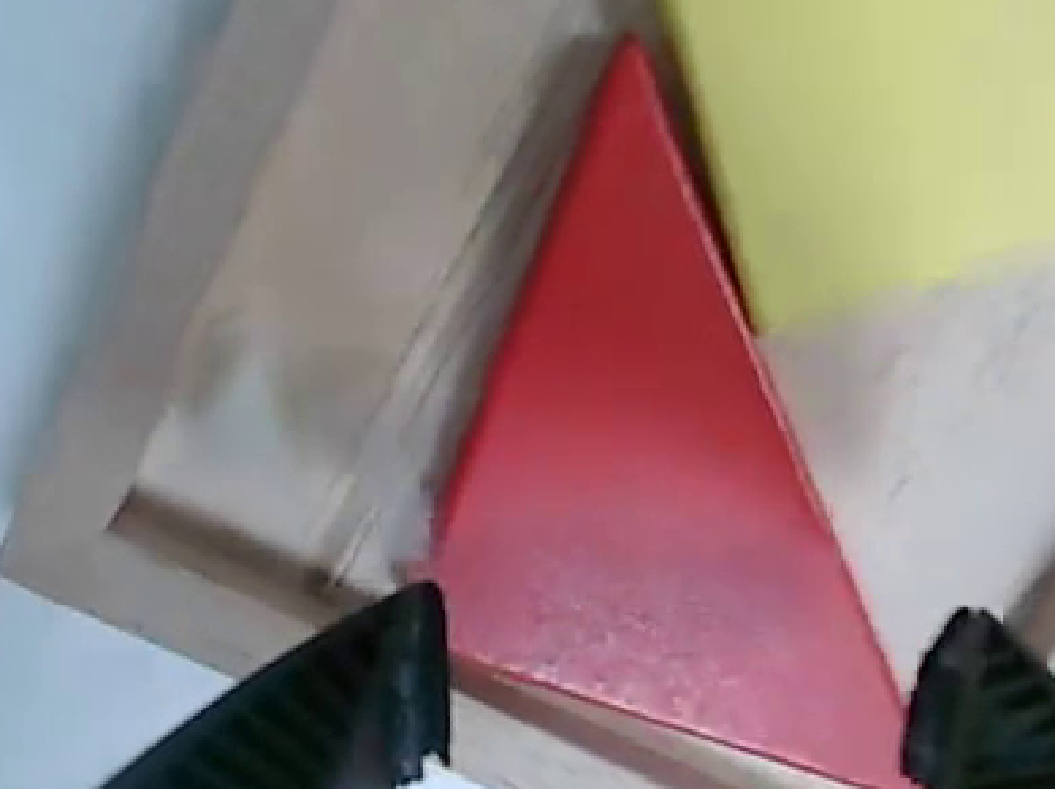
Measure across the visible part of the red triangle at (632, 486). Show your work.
Physical span ≈ 4.4 cm
Edge pixels: (433, 566), (785, 425)
Span in pixels = √((785 - 433)² + (566 - 425)²) = 379 px
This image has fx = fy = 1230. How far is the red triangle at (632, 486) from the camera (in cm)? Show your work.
Depth = focal length · physical span / span in pixels = 1230 · 4.4 / 379 = 14.3 cm
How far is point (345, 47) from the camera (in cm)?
13.7
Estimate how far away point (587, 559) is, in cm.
14.5
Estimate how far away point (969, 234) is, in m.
0.13
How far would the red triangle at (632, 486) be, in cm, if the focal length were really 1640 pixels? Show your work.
Depth = focal length · physical span / span in pixels = 1640 · 4.4 / 379 = 19.0 cm
